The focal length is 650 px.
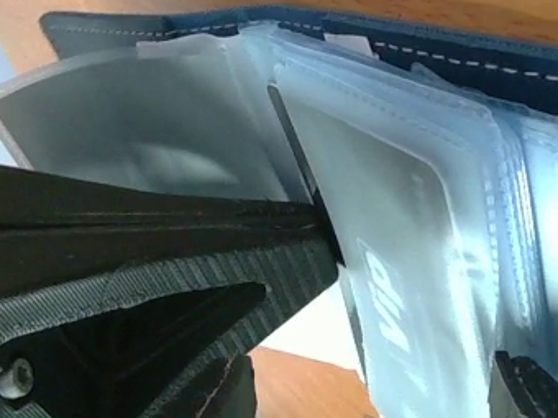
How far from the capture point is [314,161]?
116mm

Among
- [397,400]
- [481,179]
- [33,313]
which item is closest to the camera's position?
[481,179]

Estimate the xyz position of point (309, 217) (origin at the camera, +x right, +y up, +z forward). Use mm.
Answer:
(6, -2, 133)

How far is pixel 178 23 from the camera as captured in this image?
12.9 centimetres

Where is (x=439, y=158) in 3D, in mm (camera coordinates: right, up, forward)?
(20, 6, 79)

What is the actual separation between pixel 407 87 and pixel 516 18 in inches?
0.65

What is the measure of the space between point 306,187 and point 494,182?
60mm

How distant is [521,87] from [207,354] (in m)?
0.09

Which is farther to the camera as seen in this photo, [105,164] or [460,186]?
[105,164]

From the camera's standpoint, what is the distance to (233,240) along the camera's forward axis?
0.13m

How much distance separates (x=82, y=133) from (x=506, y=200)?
108 millimetres

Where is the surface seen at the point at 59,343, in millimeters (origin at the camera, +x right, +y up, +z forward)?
(-45, -28, 143)

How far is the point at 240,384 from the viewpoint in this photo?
9.5 centimetres

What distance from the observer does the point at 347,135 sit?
0.10 meters

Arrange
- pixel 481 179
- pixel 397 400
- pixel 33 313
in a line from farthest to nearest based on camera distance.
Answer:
pixel 397 400
pixel 33 313
pixel 481 179

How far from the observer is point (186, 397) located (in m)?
0.08

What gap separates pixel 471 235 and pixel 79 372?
99mm

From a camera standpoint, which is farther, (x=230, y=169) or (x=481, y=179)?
(x=230, y=169)

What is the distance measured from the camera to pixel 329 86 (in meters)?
0.10

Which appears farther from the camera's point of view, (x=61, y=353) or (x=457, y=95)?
(x=61, y=353)

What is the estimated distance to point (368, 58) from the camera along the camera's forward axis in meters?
0.09

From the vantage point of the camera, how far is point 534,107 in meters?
0.07

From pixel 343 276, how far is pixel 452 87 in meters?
0.06
